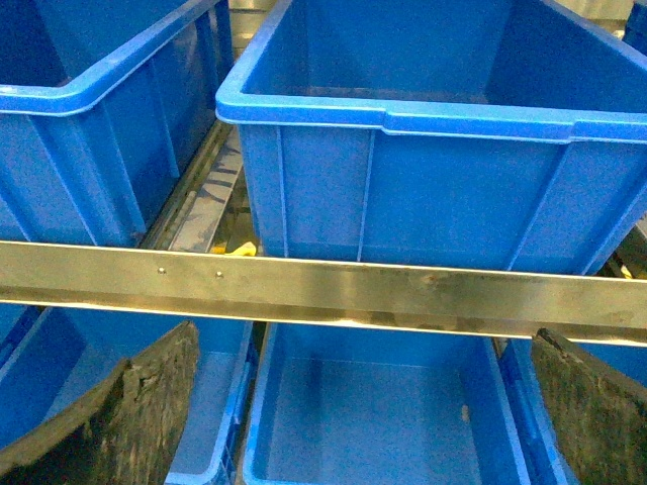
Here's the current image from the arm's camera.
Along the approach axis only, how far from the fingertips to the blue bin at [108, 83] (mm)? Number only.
266
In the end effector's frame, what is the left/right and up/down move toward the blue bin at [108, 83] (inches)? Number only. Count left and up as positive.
(7.1, 0.9)
